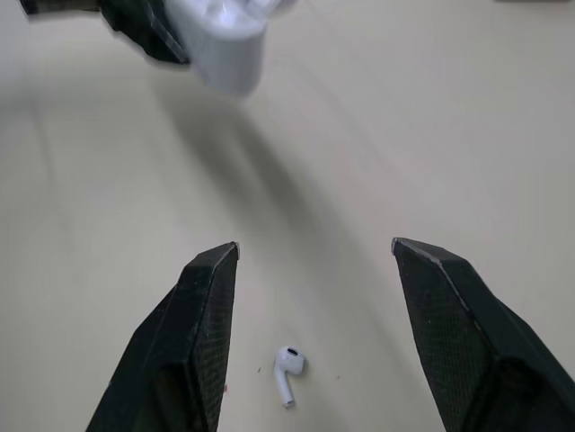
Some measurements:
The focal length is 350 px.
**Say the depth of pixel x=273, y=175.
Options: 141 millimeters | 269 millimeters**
269 millimeters

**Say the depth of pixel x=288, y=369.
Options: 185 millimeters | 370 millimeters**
185 millimeters

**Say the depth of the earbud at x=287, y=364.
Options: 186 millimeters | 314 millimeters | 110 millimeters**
186 millimeters

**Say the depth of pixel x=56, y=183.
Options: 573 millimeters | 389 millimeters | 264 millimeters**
264 millimeters

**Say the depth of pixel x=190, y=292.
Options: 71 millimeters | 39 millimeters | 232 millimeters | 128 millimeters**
71 millimeters

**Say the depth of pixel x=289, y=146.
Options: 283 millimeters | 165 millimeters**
283 millimeters

